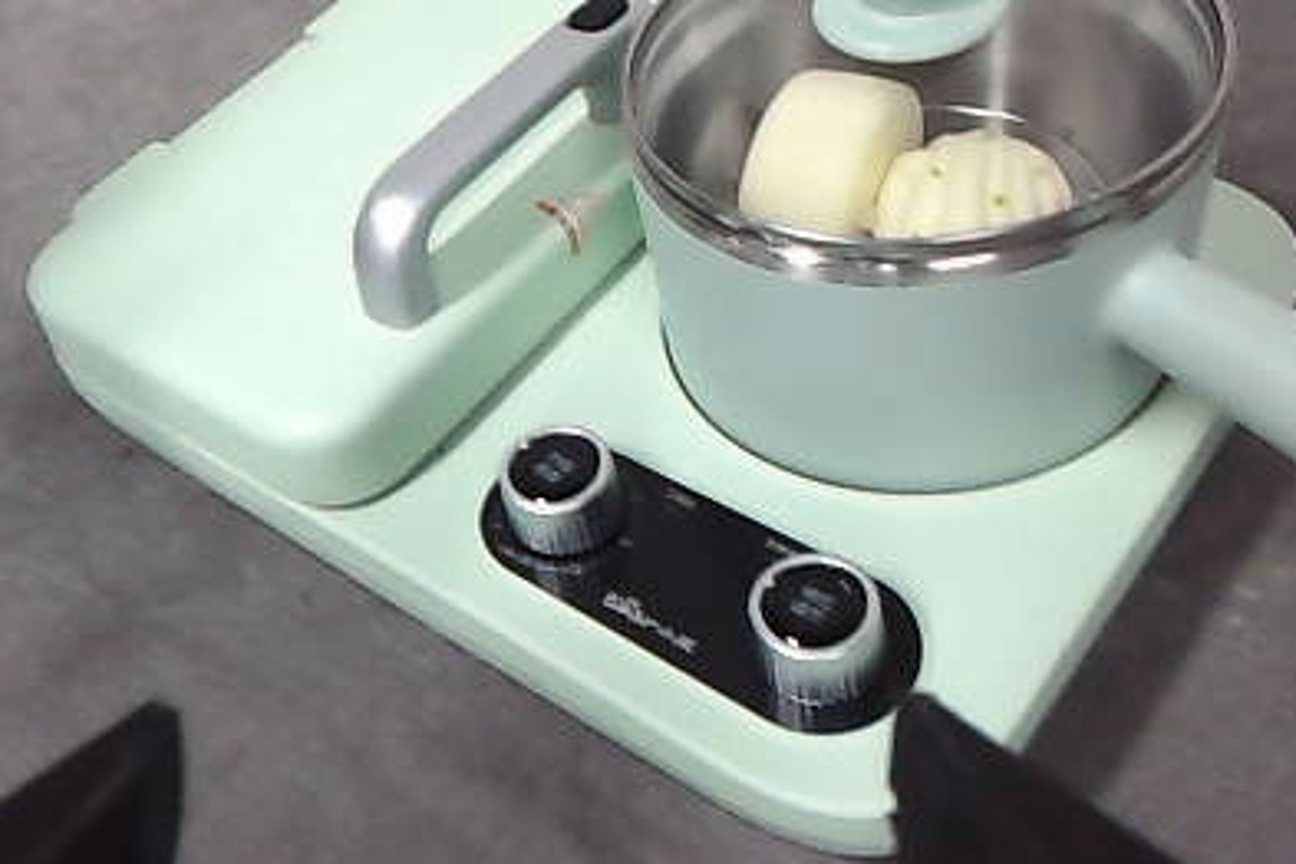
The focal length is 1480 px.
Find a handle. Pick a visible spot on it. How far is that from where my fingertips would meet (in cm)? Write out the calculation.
Where the fingertips would meet: pixel (539, 748), depth: about 12.3 cm
Handle: pixel (578, 51), depth: about 46.9 cm
Ahead = object depth - fingertip depth = 46.9 - 12.3 = 34.6 cm
Right of the fingertips: about 1.5 cm
Down from the fingertips: about -13.7 cm
Total distance = sqrt(ahead^2 + right^2 + down^2) = sqrt(34.6^2 + 1.5^2 + (-13.7)^2) = 37.2 cm
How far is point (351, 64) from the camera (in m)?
0.559
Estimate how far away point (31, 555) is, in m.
0.538
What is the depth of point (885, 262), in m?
0.354
